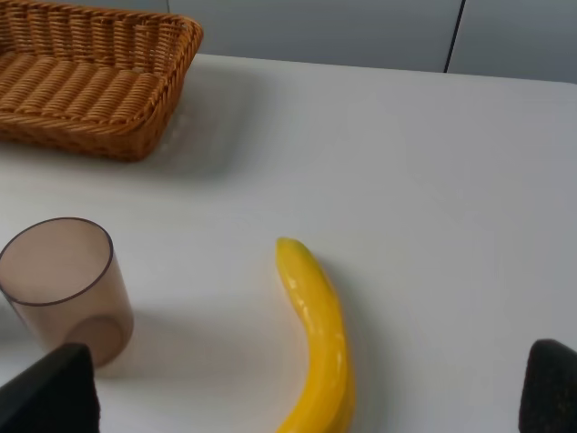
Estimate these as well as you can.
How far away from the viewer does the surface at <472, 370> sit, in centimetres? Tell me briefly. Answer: From where the picture was taken, the surface at <472, 370> is about 41 cm away.
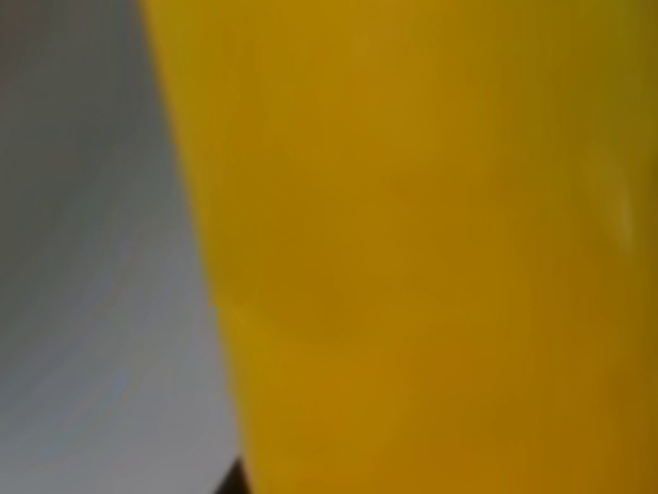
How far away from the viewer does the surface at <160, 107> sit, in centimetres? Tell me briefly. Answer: From where the picture was taken, the surface at <160, 107> is about 37 cm away.
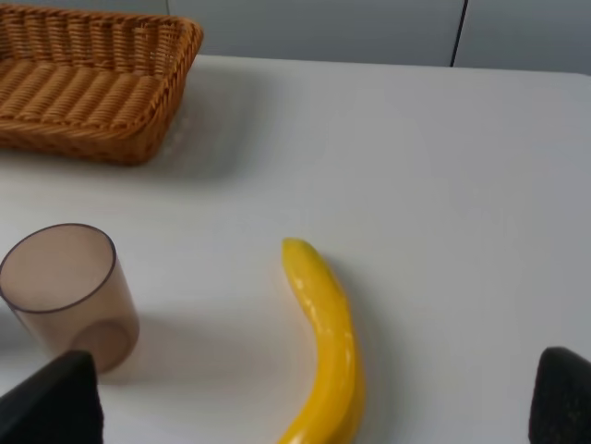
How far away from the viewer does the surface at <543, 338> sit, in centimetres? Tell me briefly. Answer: From where the picture was taken, the surface at <543, 338> is about 42 cm away.
